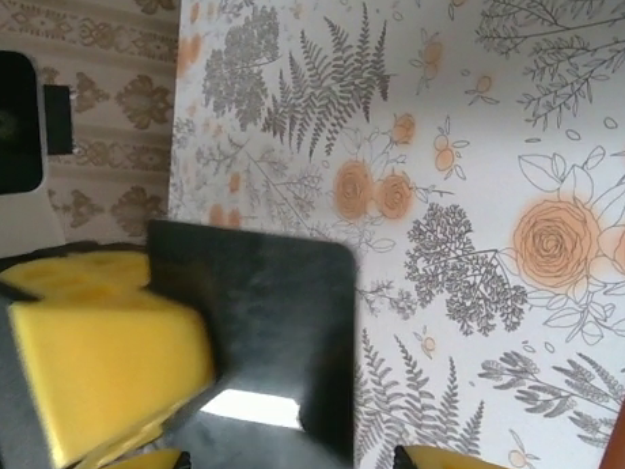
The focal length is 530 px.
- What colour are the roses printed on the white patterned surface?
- The printed roses are a pale orange.
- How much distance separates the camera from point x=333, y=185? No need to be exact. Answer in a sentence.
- I'd say 38 cm.
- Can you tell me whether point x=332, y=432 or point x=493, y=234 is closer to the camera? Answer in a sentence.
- Point x=332, y=432 is the nearer one.
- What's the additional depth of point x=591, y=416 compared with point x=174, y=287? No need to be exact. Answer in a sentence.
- Depth difference is 12 cm.
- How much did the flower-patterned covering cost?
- Can't tell from the photo.
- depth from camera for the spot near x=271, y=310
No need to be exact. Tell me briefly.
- Somewhere near 9 cm.
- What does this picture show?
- A close view of a blocky yellow object and a dark, flat panel over a white surface printed with flowers and ferns, with a beige patterned area at the upper left.
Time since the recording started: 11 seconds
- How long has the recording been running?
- It has been running for 11 seconds.
